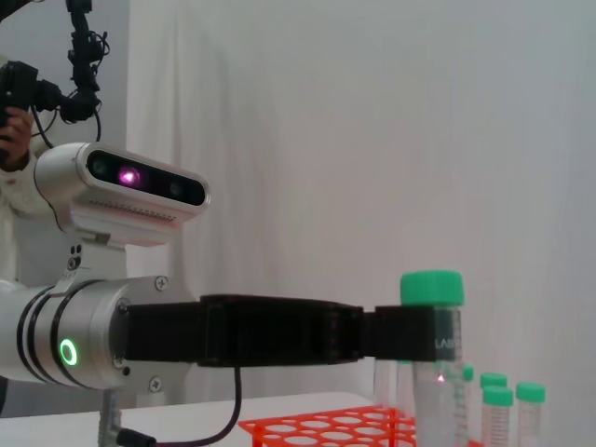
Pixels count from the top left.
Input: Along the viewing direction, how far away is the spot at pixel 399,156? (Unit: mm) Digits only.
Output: 781
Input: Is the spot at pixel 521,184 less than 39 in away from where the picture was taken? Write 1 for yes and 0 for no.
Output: 1
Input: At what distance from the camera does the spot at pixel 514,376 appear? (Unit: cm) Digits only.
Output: 62.0
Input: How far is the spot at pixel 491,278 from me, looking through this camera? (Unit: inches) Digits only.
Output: 25.4
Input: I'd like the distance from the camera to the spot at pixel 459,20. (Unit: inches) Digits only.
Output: 27.8
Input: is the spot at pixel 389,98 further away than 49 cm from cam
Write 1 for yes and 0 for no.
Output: 1
